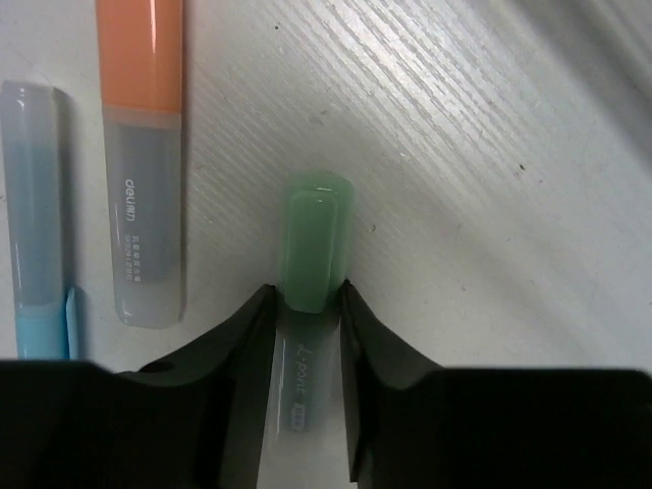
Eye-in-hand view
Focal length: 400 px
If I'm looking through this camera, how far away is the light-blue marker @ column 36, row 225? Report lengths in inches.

Approx. 5.2 in

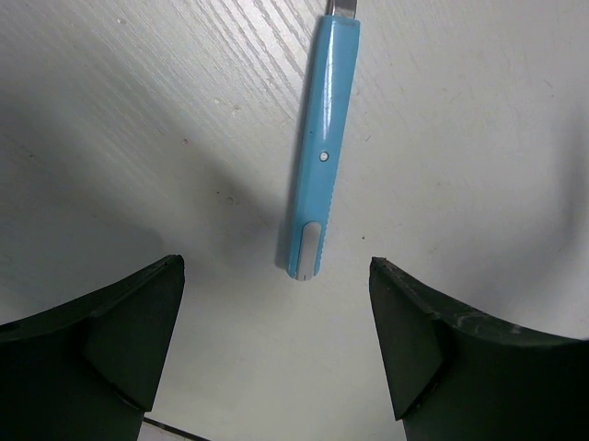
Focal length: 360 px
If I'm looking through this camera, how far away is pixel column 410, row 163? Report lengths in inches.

Approx. 7.8 in

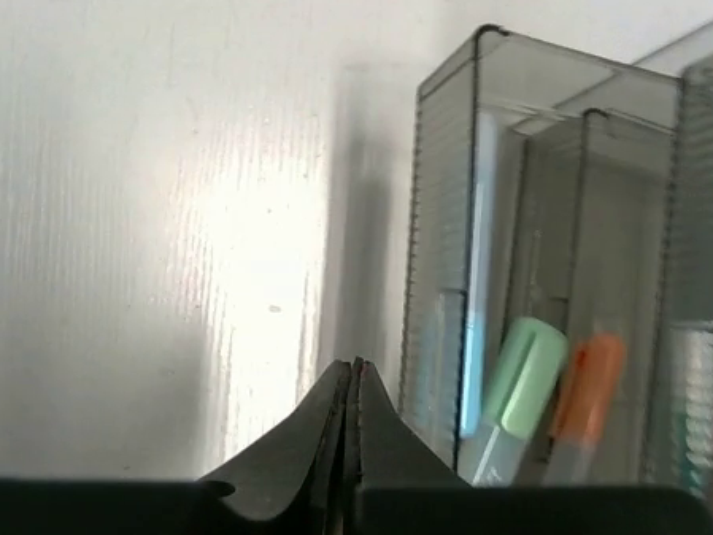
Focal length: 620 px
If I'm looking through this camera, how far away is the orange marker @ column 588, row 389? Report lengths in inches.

Approx. 9.2 in

